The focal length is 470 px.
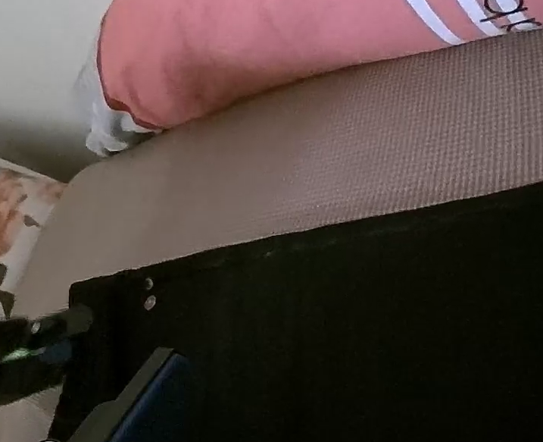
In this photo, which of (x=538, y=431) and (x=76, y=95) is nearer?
(x=538, y=431)

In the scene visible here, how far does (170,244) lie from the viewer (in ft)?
1.06

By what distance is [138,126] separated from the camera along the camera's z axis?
0.43 meters

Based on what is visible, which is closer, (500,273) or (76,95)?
(500,273)

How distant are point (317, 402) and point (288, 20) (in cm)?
20.0

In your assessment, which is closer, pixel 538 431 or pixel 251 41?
pixel 538 431

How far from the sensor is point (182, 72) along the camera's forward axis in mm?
335

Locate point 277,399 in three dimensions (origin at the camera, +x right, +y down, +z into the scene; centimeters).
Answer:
(0.0, 7.7, 19.4)

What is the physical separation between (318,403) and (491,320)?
0.08 meters

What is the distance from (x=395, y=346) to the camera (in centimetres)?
17.1

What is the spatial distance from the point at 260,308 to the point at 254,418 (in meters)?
0.05

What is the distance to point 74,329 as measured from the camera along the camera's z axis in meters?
0.28

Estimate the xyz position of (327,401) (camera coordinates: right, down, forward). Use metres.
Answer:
(0.020, 0.072, 0.179)

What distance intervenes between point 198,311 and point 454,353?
14.3 centimetres

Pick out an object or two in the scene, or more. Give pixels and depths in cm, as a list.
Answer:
- beige woven bed cover (466, 126): 20.2 cm

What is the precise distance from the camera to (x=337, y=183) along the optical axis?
9.48 inches

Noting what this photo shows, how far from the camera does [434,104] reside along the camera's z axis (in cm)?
22.3

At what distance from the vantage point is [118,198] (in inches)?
17.13
